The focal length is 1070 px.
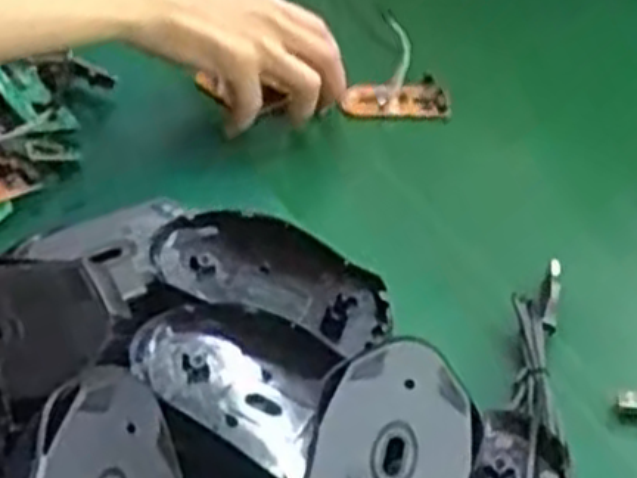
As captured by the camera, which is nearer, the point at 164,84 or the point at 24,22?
the point at 24,22

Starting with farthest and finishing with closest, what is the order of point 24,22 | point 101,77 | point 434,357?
1. point 101,77
2. point 24,22
3. point 434,357

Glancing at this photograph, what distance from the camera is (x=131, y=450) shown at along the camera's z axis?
396mm

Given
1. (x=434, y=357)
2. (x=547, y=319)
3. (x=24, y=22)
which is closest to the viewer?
(x=434, y=357)

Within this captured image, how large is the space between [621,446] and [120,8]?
340mm

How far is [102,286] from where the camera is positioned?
46.9 cm

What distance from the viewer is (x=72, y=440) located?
376 mm

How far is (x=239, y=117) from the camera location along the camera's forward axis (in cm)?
62.9

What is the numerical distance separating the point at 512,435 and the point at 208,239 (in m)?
0.173

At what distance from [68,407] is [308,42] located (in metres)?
0.319

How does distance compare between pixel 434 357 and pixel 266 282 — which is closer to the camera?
pixel 434 357

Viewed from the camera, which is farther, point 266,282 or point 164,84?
point 164,84

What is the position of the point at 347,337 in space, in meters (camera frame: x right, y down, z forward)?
(0.014, 0.045, 0.491)

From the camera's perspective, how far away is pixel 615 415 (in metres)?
0.468

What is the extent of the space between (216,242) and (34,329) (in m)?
0.095

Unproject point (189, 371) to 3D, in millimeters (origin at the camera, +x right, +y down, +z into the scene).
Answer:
(-52, 54, 449)

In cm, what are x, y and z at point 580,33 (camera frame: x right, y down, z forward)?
(18.8, -14.8, 74.7)

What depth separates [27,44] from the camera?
573 mm

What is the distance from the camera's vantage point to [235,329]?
0.459 m

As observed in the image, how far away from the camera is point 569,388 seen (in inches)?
18.63

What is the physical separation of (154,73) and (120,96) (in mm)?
26

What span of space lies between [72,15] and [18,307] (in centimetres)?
17.7

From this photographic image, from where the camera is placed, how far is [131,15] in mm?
581
